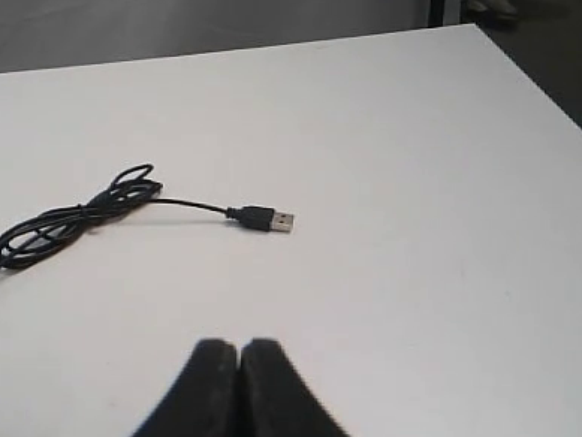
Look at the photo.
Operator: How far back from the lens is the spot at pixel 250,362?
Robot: Maybe 10.5 centimeters.
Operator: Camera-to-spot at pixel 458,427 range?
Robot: Around 30.4 centimeters.
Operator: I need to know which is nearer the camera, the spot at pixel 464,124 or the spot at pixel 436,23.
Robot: The spot at pixel 464,124, by the look of it.
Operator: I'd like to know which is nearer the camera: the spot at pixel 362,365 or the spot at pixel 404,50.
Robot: Pretty sure it's the spot at pixel 362,365.
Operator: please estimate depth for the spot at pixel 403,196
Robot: About 43.7 centimeters from the camera.
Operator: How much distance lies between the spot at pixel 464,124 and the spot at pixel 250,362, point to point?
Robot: Around 42.5 centimeters.
